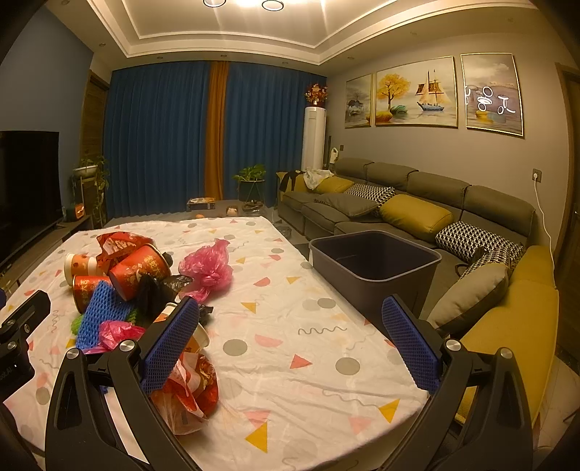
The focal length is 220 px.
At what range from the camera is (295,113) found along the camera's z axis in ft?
10.829

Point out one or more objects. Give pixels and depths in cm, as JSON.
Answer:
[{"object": "sofa", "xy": [436, 188], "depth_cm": 160.5}, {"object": "grey bin", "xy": [373, 261], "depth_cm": 57.6}]

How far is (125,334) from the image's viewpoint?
186mm

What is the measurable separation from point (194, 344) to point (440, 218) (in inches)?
68.41

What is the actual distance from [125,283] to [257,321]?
0.200 metres

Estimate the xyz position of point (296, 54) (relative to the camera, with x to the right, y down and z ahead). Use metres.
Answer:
(0.115, -2.766, 2.571)

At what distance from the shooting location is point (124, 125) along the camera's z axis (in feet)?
7.695

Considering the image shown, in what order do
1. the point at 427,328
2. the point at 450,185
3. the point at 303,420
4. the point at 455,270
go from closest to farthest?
the point at 427,328, the point at 303,420, the point at 455,270, the point at 450,185

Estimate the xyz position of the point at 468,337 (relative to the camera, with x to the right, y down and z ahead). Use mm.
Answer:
(399, 222, 338)

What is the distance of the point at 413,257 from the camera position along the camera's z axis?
1.525 ft

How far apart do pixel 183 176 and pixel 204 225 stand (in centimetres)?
276.1

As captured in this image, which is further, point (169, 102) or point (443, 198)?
point (169, 102)

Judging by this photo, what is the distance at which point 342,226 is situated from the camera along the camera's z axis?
67.63 inches

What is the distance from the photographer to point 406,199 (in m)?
1.755

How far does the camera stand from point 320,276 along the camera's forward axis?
1.500 feet

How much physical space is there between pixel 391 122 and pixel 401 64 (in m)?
0.787

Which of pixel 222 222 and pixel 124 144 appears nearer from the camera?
pixel 222 222

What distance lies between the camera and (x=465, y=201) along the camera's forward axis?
1.348 metres
